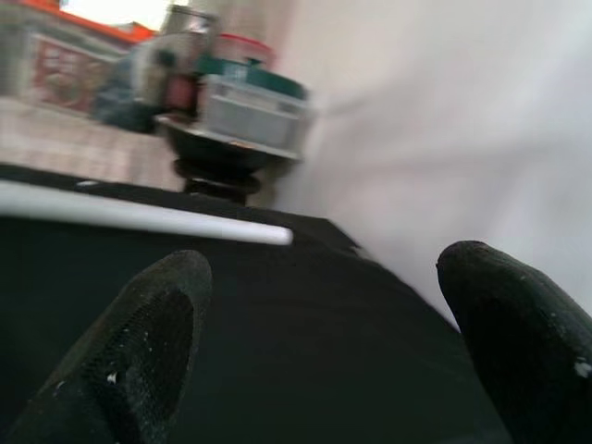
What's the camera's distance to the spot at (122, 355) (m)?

That's 0.061m.

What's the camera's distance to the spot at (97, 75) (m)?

That's 1.084m.

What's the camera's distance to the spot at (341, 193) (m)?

That's 0.826m.

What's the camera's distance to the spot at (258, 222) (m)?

That's 0.680m.

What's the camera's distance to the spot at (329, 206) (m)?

That's 0.857m.

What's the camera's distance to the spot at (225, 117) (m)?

That's 0.914m.

